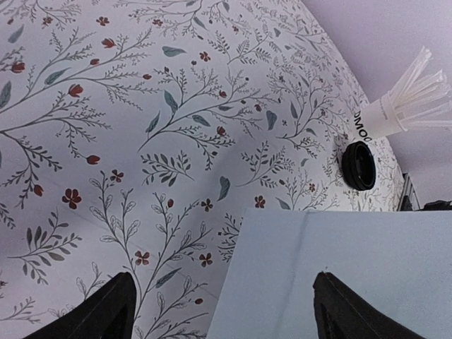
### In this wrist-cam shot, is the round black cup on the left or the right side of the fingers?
Right

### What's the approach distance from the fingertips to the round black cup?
301 millimeters

